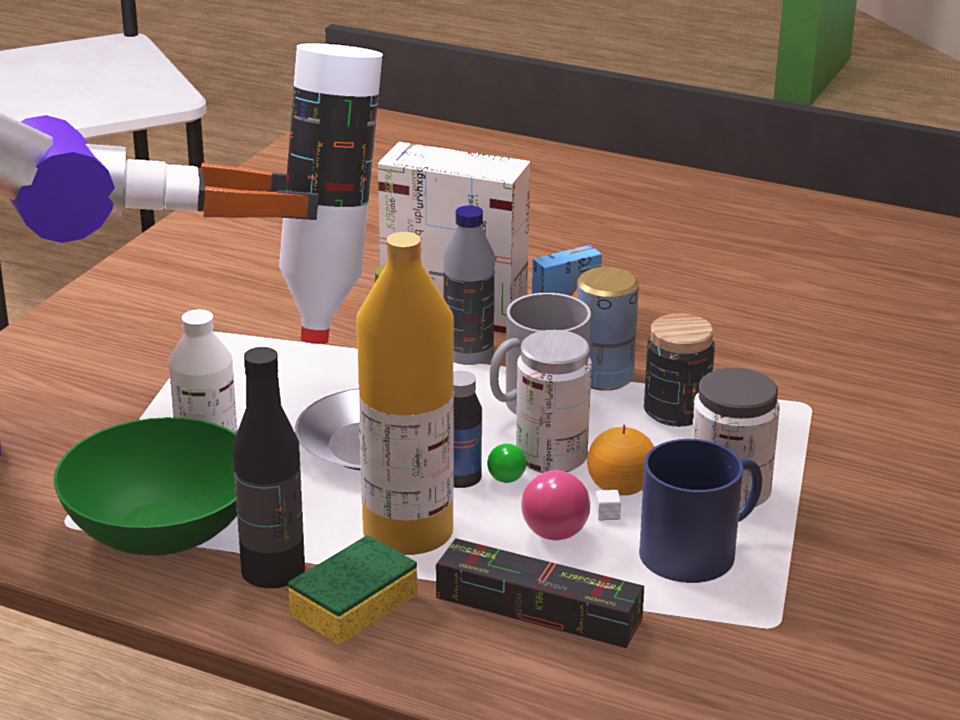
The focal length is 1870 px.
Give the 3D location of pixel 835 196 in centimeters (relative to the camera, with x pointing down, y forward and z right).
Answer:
(-21.8, 248.5, 47.3)

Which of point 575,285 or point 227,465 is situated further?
point 575,285

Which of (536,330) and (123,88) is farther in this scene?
(123,88)

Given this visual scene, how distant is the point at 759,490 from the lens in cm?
177.7

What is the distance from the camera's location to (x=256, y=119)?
4.416 m

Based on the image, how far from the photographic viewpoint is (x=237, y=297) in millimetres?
2222

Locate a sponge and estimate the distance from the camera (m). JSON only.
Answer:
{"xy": [353, 589], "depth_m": 1.658}

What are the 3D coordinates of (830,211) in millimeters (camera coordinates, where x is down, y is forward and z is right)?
(-194, 2444, 459)

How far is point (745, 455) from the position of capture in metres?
1.797

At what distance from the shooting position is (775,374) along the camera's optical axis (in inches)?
81.59

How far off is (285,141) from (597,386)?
31.41 inches

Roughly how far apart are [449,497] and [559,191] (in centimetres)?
81.7

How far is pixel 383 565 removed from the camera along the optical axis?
1.690 m

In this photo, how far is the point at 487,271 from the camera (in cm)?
203.6

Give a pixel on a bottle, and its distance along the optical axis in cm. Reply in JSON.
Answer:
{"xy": [467, 431], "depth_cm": 183.7}

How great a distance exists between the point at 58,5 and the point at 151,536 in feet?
12.131

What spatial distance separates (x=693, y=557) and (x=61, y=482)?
600mm

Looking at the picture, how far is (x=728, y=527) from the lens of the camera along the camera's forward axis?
171.9 cm

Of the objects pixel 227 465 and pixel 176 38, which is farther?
pixel 176 38
